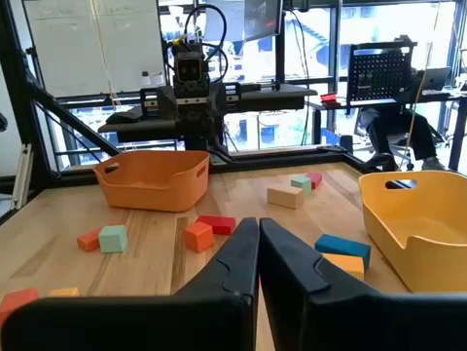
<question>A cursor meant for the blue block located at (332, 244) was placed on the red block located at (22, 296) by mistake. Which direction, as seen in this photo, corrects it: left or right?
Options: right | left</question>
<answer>right</answer>
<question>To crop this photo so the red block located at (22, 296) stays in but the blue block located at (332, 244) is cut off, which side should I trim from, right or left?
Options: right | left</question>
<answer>right</answer>
